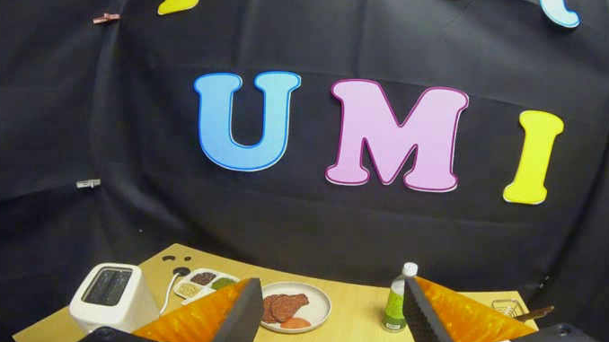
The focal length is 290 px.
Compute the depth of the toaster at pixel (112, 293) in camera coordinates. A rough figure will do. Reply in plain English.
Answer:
44 cm, roughly.
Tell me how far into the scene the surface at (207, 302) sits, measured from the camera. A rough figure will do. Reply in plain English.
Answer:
Close to 12 cm.
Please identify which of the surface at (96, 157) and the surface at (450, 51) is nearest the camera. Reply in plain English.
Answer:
Closer: the surface at (450, 51)
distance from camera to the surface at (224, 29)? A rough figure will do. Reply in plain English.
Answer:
I'd estimate 81 cm.
